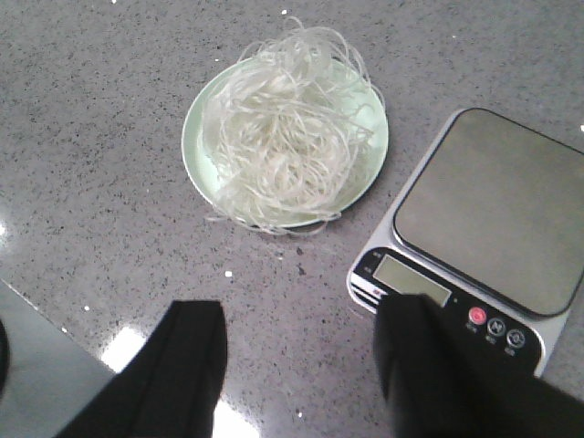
Input: What's the depth to the surface at <150, 95>, in centimeters? Digits only.
Output: 45.1
Input: Distance of the surface at <99, 42> from camera < 20 cm? True or false?
Output: False.
Input: What distance is there between the surface at <185, 16> and the surface at <469, 374>, in centimeters? Digits only.
Output: 49.6
Input: What depth would a depth sensor at the camera report for the surface at <516, 197>, in centimeters? Digits only.
Output: 34.7
